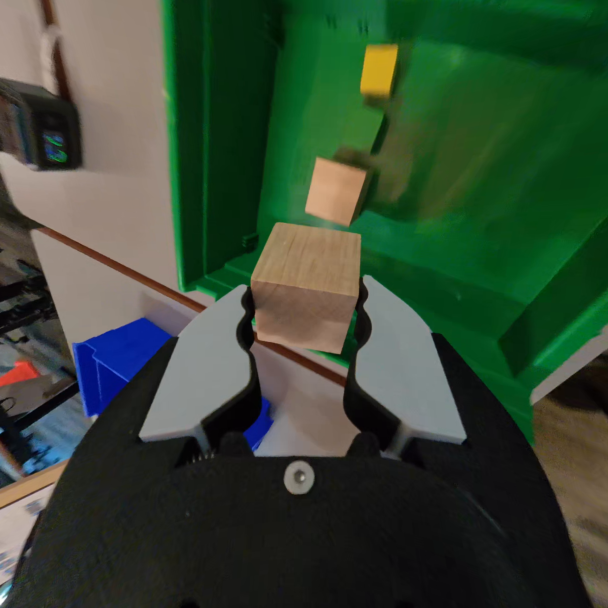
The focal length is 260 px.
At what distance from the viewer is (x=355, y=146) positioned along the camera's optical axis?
0.186m

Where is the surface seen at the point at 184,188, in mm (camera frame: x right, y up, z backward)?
(-82, 79, -175)

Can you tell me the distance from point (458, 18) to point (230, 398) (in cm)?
22.1

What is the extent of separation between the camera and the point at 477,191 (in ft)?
0.638

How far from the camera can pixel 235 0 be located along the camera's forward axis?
15.0 cm

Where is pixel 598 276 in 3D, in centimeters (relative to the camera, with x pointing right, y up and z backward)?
(19.3, 1.8, -16.7)

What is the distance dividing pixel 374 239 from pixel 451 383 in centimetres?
18.5

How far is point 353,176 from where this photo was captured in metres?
0.184

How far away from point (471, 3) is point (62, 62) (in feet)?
1.246

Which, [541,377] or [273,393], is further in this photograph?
[273,393]

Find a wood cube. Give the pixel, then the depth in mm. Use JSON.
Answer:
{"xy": [304, 289], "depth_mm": 115}

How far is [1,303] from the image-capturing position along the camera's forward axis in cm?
221.4

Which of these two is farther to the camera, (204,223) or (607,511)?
(607,511)

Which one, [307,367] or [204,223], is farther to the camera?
[307,367]

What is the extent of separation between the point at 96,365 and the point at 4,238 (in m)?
2.321

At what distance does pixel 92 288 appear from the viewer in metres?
0.445

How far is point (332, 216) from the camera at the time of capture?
0.663 ft

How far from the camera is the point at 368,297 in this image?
11.0cm
